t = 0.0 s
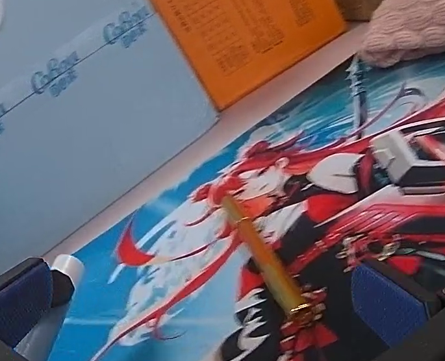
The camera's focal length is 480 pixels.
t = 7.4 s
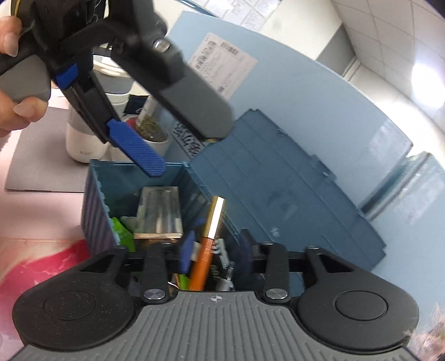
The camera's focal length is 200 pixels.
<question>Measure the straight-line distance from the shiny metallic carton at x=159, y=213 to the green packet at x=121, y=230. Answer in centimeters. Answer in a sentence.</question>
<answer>That's roughly 6.4 centimetres.</answer>
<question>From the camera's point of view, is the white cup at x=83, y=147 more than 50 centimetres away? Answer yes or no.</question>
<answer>No.</answer>
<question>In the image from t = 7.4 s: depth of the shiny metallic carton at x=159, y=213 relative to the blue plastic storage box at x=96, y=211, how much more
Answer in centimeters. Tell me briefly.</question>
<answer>Around 3.1 centimetres deeper.</answer>
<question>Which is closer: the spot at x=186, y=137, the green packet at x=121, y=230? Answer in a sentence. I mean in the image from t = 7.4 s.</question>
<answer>The green packet at x=121, y=230 is closest.</answer>
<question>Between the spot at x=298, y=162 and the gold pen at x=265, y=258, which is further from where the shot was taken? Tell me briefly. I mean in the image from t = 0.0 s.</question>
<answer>the spot at x=298, y=162</answer>
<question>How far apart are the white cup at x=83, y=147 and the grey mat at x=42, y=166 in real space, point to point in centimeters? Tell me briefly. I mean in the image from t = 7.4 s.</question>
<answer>7.0 centimetres</answer>
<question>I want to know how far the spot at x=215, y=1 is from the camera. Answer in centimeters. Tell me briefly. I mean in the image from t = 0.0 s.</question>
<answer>About 52.6 centimetres.</answer>
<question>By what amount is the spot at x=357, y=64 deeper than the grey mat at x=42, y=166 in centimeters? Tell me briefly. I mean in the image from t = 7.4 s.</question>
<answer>Something like 258.1 centimetres.</answer>
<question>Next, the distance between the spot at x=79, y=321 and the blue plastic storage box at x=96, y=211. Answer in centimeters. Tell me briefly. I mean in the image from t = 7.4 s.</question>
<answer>approx 12.6 centimetres</answer>
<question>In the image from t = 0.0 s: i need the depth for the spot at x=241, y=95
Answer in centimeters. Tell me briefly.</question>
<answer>Somewhere near 56.1 centimetres.</answer>
